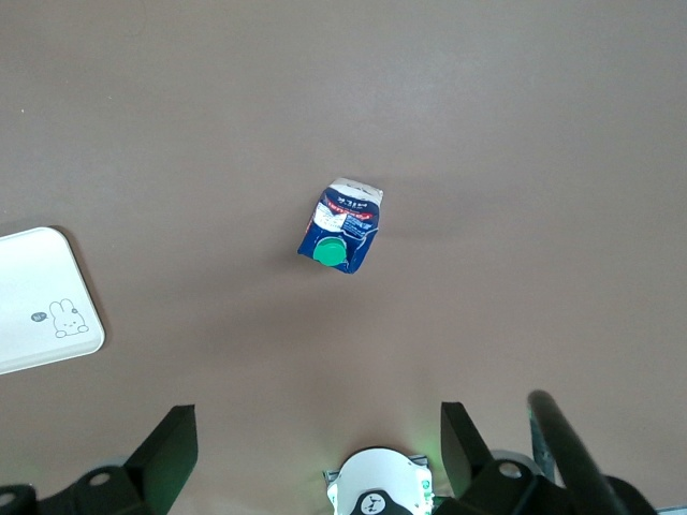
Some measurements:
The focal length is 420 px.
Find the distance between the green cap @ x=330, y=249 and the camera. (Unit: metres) Its depth is about 0.449 metres.
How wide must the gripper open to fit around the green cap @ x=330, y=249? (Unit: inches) It measures about 1.3 inches.
